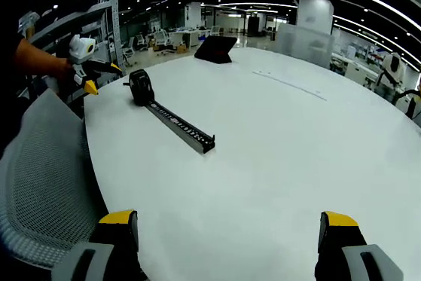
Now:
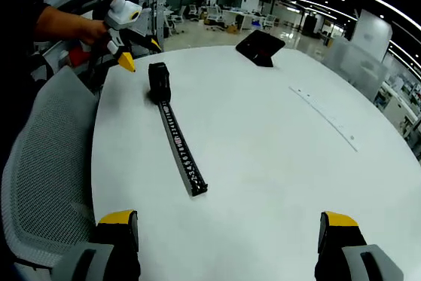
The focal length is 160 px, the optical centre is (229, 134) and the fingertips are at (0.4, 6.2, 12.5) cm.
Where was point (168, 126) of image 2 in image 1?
[160, 114]
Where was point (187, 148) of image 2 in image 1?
[185, 122]
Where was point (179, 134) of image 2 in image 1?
[173, 116]
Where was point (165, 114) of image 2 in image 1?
[154, 109]
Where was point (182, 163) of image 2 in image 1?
[186, 132]
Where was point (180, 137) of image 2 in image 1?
[175, 117]
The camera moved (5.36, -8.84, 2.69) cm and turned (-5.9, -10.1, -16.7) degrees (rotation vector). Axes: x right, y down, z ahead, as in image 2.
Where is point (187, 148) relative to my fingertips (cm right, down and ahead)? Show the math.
Match in image 1: (185, 122)
Lens distortion: small
Corrected for the turn = (185, 122) rotated by (5.9, 10.1, 16.7) degrees = (221, 98)
Disparity in y = 98 - 148 = -50 px
Pixels from centre = 98 - 134 = -36 px
Depth = (focal length · move down - pixels from centre · move ahead) / disparity = (160 · (-8.84) - (-36) · 2.69) / (-50) = (-1414.4 - (-96.84)) / (-50) = -1317.56 / (-50) = 26.4 cm
Right of the camera ≈ -7.2 cm
Down from the camera ≈ 2.4 cm
Offset = (right, down, depth) - fingertips = (-7.2, 2.4, 26.4) - (0.4, 6.2, 12.5) = (-7.6, -3.8, 13.9) cm
Would closing now pinch that exact spot? no
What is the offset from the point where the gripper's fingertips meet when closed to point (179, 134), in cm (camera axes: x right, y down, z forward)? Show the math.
Match in image 1: (173, 116)
Lens distortion: small
Corrected for the turn = (173, 116) rotated by (5.9, 10.1, 16.7) degrees = (212, 89)
Disparity in y = 89 - 134 = -45 px
Pixels from centre = 89 - 134 = -45 px
Depth = (focal length · move down - pixels from centre · move ahead) / disparity = (160 · (-8.84) - (-45) · 2.69) / (-45) = (-1414.4 - (-121.05)) / (-45) = -1293.35 / (-45) = 28.7 cm
Right of the camera ≈ -9.2 cm
Down from the camera ≈ -0.1 cm
Offset = (right, down, depth) - fingertips = (-9.2, -0.1, 28.7) - (0.4, 6.2, 12.5) = (-9.6, -6.3, 16.2) cm
Would closing now pinch that exact spot? no
